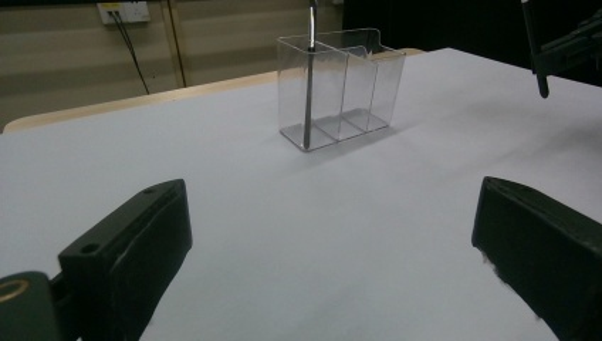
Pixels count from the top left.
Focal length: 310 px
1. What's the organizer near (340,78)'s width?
Approximately 0.130 meters.
